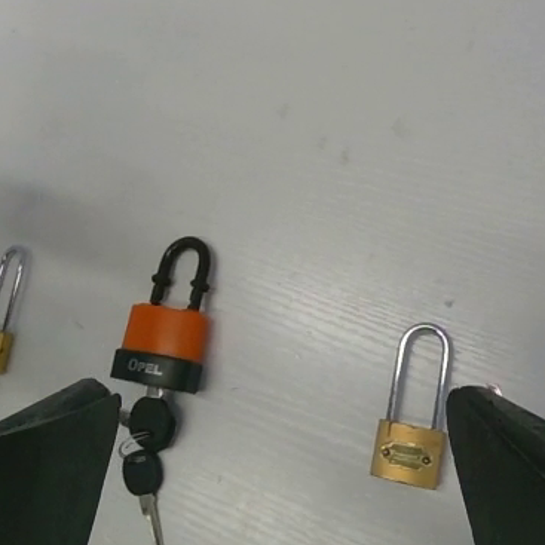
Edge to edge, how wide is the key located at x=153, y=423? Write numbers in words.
three centimetres
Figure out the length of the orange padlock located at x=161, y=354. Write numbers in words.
eight centimetres
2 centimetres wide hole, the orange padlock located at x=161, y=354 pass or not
no
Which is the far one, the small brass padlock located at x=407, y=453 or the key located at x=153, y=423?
the key
